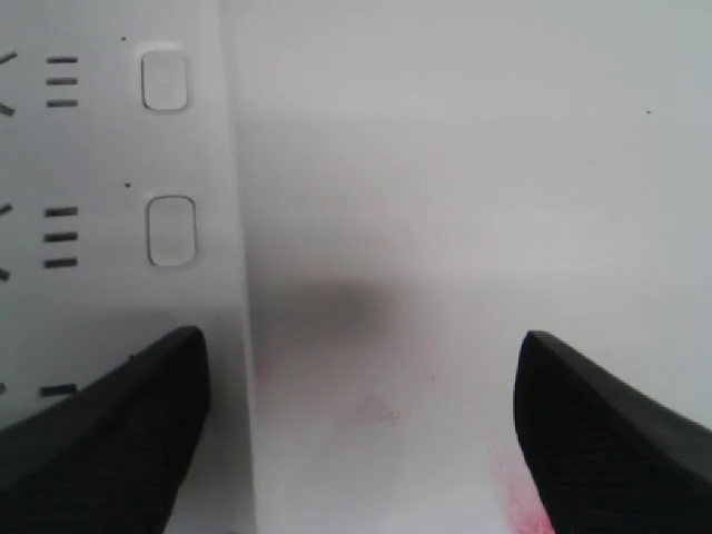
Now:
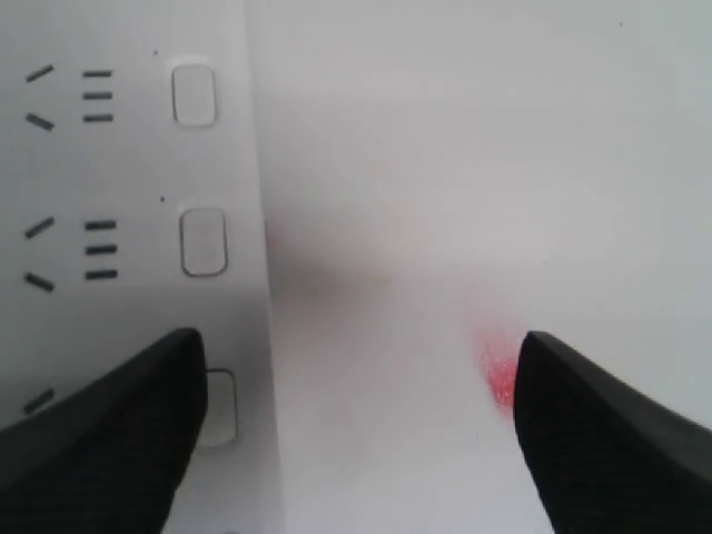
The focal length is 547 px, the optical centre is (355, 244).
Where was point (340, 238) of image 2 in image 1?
[344, 366]
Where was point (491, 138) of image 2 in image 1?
[512, 242]
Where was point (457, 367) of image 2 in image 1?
[481, 517]
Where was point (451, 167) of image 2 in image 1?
[468, 277]
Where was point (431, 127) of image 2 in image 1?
[445, 232]
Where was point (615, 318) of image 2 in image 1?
hidden
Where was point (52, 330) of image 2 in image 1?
out of view
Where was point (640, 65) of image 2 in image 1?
[678, 152]
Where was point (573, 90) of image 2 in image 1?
[604, 184]
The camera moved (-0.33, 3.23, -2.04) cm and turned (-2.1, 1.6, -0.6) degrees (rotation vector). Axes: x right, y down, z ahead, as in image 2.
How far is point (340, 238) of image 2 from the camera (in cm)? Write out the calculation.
Same point in image 1: (344, 366)
Lens distortion: small
With the camera's turn undone = (344, 366) rotated by (2.1, -1.6, 0.6) degrees = (328, 345)
Shift in y = 345 - 238 = 107 px
Pixels from centre = 345 - 244 = 101 px
Depth = (focal length * move down - pixels from centre * move ahead) / shift = (547 * 3.23 - 101 * (-2.04)) / 107 = (1766.81 - (-206.04)) / 107 = 1972.85 / 107 = 18.4 cm
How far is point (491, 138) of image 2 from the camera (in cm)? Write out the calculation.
Same point in image 1: (512, 242)
Lens distortion: small
With the camera's turn undone = (512, 242) rotated by (2.1, -1.6, 0.6) degrees = (496, 224)
Shift in y = 224 - 138 = 86 px
Pixels from centre = 224 - 244 = -20 px
Depth = (focal length * move down - pixels from centre * move ahead) / shift = (547 * 3.23 - (-20) * (-2.04)) / 86 = (1766.81 - 40.8) / 86 = 1726.01 / 86 = 20.1 cm
